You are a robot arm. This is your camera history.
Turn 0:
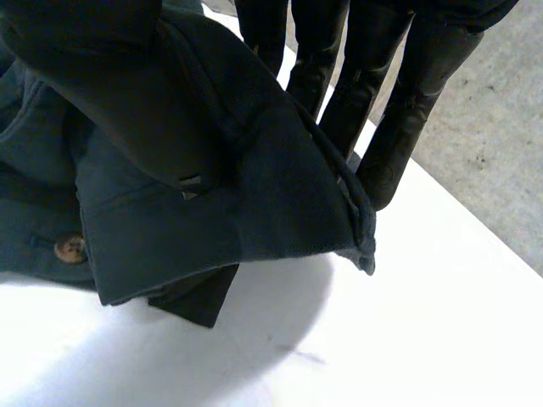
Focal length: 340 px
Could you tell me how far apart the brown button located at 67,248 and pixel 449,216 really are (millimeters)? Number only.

521

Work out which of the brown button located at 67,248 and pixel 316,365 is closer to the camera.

brown button located at 67,248

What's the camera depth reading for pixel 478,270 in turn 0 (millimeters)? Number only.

437

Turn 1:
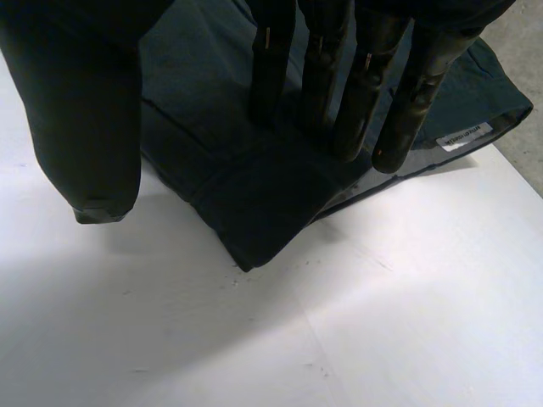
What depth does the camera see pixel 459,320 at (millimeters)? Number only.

199

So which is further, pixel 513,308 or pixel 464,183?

pixel 464,183

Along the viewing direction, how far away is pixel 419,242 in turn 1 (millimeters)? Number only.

225

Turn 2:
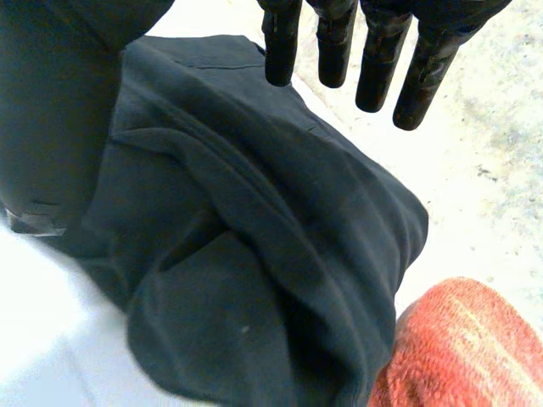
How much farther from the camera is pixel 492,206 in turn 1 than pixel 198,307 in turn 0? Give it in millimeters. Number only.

145

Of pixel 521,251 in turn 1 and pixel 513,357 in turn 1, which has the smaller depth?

pixel 513,357 in turn 1

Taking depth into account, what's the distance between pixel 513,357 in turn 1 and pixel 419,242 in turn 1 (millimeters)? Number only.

88

